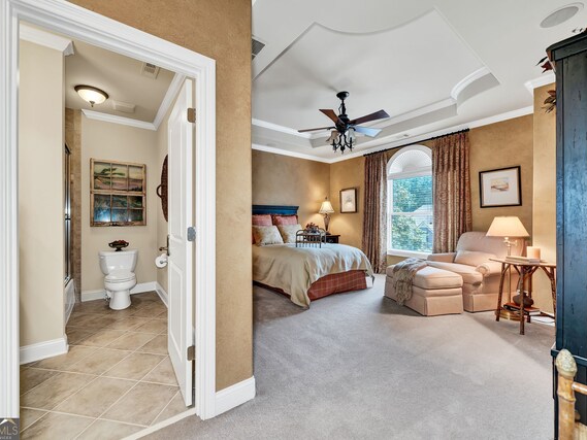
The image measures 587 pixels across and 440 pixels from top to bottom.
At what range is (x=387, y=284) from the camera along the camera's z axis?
3938 millimetres

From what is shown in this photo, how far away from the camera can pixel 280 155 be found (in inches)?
241

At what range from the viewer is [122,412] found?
1.57m

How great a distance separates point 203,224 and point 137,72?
7.37 feet

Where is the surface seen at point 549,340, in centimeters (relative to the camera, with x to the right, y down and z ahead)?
(244, 116, 264)

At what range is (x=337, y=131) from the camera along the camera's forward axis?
380cm

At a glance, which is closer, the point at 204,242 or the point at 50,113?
the point at 204,242

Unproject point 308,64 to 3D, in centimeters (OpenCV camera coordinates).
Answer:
(17, -183, 312)

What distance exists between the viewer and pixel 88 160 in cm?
360

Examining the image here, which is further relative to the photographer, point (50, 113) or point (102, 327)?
point (102, 327)

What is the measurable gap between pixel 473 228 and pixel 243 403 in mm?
4473

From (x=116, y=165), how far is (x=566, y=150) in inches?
182

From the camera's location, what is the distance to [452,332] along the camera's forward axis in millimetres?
2813

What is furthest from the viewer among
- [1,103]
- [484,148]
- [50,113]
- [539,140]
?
[484,148]

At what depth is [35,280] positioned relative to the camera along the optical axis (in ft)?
6.98

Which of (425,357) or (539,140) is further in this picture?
(539,140)

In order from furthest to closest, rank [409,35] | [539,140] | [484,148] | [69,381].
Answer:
1. [484,148]
2. [539,140]
3. [409,35]
4. [69,381]

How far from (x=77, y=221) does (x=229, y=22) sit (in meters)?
3.39

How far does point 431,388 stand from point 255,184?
4.59 meters

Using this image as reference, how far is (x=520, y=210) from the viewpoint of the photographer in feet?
13.2

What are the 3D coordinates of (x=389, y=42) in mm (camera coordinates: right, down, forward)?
(975, -1819, 2756)

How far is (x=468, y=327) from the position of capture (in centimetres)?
296

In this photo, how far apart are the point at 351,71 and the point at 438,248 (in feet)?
11.0
